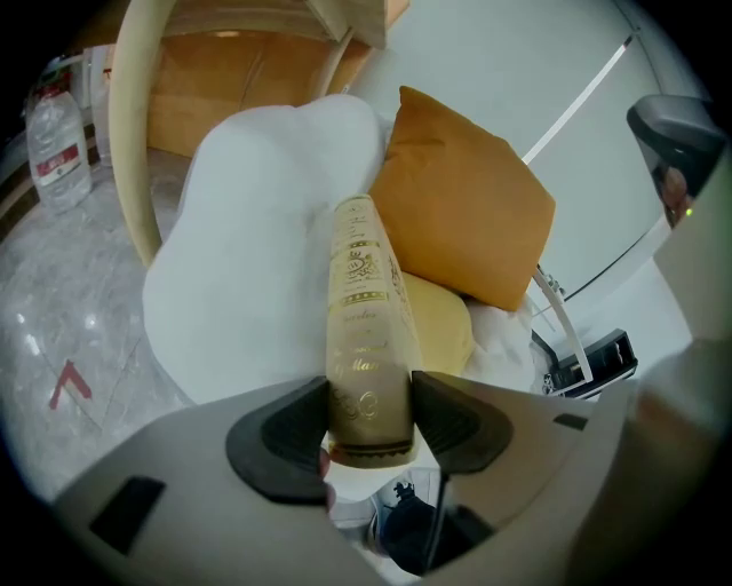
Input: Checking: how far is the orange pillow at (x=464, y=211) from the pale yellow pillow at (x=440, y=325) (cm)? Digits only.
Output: 22.2
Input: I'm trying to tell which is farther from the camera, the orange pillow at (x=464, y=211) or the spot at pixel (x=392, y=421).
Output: orange pillow at (x=464, y=211)
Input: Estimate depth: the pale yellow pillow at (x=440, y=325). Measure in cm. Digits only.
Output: 32.5
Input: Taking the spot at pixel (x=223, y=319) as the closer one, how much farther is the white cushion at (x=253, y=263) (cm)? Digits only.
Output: 2.0
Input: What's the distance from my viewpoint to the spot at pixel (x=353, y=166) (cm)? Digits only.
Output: 27.0
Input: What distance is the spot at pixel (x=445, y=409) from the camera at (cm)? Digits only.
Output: 6.1
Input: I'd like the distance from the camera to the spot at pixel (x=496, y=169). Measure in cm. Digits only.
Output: 24.8
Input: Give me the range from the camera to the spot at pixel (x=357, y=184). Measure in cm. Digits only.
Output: 28.8
